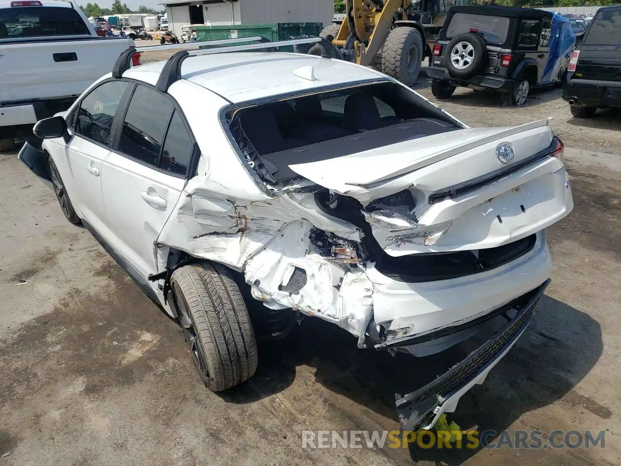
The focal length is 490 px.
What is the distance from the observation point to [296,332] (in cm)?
326

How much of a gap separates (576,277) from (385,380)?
1.99 metres

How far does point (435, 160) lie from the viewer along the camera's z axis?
1.99 meters

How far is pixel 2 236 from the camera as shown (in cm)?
483

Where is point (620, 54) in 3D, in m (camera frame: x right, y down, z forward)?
(4.66, -2.69, 7.35)

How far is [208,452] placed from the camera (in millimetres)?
2414

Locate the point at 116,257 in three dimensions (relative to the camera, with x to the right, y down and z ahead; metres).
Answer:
(-1.46, 0.19, 3.68)

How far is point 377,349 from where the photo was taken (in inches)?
83.8

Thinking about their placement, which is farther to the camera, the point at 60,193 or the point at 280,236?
the point at 60,193

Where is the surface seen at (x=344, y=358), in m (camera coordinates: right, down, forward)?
(0.21, 0.77, 3.02)

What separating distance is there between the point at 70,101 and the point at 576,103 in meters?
7.88

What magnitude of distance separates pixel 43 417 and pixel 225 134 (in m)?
1.83

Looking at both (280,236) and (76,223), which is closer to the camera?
(280,236)

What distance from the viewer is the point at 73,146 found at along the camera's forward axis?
3867 mm

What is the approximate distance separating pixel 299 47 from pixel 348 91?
915 centimetres

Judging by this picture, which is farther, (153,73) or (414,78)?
(414,78)

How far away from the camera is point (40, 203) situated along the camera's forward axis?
5668 millimetres

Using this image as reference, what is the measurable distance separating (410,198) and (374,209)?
165mm

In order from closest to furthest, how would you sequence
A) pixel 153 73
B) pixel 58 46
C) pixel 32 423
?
pixel 32 423 < pixel 153 73 < pixel 58 46

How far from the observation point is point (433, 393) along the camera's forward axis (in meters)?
2.14

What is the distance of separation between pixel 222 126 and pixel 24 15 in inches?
297

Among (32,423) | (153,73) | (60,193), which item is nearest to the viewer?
(32,423)

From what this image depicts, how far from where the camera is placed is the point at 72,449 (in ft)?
8.08
